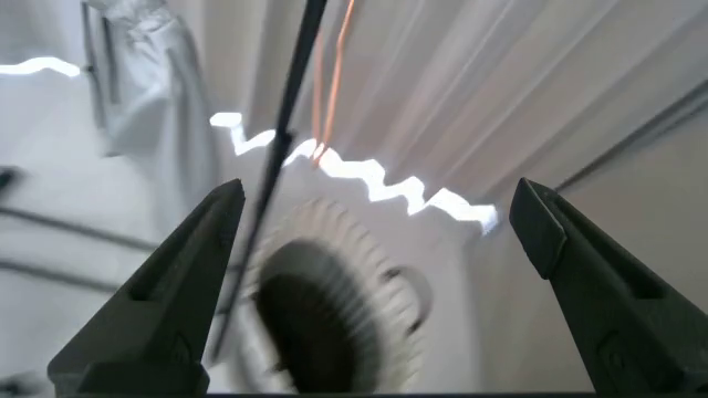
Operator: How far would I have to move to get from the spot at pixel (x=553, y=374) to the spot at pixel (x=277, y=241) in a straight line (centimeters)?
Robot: 90.1
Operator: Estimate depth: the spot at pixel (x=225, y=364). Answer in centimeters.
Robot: 99.5
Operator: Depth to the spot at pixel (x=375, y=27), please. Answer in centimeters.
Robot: 101.3
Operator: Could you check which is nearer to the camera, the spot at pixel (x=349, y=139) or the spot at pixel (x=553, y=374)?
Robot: spot at pixel (x=553, y=374)
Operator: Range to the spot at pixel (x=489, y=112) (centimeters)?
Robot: 119.0
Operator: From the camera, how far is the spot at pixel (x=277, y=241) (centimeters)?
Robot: 82.6
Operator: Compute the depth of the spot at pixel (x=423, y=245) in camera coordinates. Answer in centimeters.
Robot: 149.6
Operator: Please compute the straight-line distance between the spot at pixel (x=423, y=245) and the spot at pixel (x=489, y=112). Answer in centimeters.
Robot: 59.6
